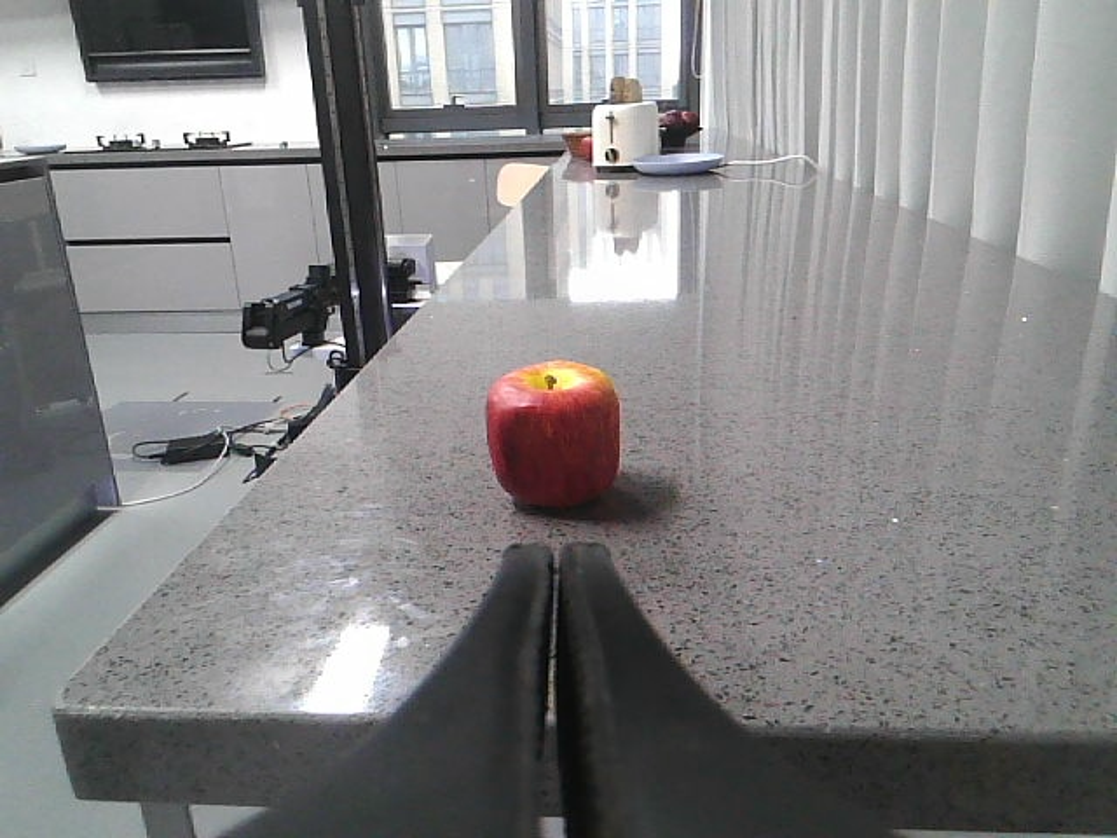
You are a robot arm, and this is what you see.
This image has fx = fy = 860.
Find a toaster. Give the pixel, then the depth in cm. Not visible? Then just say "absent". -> (627, 131), 216 centimetres
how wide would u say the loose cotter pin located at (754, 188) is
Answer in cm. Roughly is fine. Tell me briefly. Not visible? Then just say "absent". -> absent
